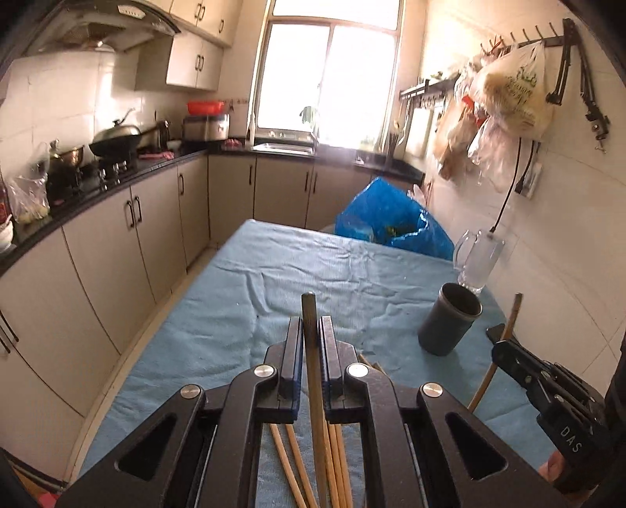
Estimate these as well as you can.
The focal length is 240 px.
Measured from the camera, point (161,294) is 1.21 meters away.
Point (343,194) has a depth from the camera of 1.50 meters.
From the viewpoint of this photo, point (351,160) is 1.52 meters away.
